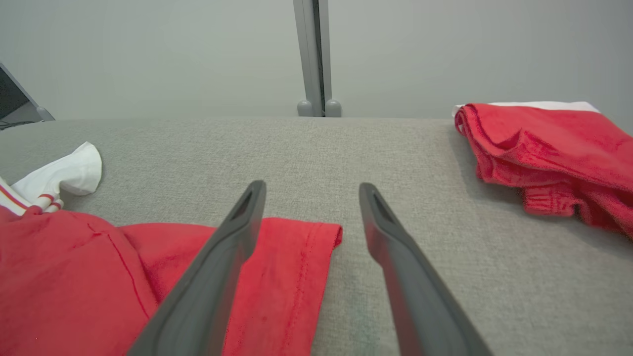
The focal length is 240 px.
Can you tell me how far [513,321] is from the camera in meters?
0.13

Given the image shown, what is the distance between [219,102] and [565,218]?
69.4 centimetres

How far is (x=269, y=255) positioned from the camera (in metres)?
0.15

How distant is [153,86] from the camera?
662mm

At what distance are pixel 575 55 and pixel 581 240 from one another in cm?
48.1

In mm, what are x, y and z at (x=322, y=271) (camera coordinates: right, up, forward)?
(3, -55, 137)

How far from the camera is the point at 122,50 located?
602 millimetres

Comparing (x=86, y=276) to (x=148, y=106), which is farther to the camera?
(x=148, y=106)

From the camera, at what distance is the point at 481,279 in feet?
0.48

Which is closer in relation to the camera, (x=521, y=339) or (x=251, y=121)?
(x=521, y=339)

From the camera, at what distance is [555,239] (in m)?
0.16

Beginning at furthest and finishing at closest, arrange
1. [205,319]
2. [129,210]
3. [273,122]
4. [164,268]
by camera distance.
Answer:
[273,122]
[129,210]
[164,268]
[205,319]

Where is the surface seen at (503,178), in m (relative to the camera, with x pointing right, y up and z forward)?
(0.132, -0.003, 0.167)

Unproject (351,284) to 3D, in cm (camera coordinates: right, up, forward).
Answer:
(2.2, -6.8, 15.0)

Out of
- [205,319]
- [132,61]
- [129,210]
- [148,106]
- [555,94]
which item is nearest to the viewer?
[205,319]

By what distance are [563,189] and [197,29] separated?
660mm

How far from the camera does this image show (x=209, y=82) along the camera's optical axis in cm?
61.8

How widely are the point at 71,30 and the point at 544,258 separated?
3.253 feet

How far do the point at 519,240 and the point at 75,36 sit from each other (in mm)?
975

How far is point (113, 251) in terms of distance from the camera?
149mm

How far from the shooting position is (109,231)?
161 mm

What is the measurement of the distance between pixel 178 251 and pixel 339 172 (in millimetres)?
142
